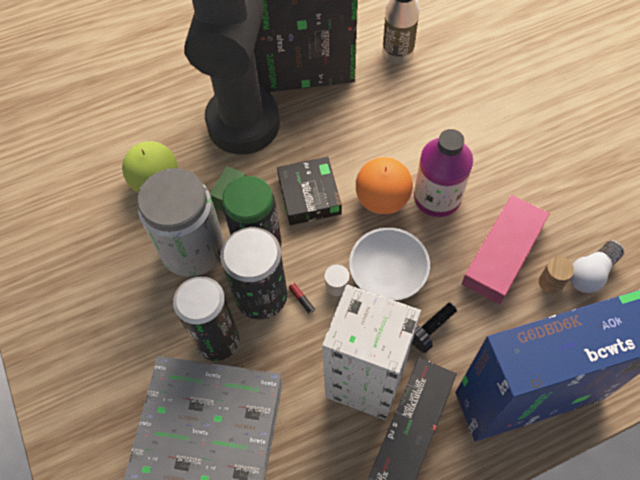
Which of the two, the box at (551, 366) or the block at (505, 249), is further from the camera?
1) the box
2) the block
=> 2
The bolt at (431, 327) is how far from the camera?
1) 0.808 m
2) 0.406 m
3) 0.573 m
=> 1
Who's farther from the camera here, the spot at pixel (206, 151) or the spot at pixel (246, 297)?
1) the spot at pixel (206, 151)
2) the spot at pixel (246, 297)
=> 1
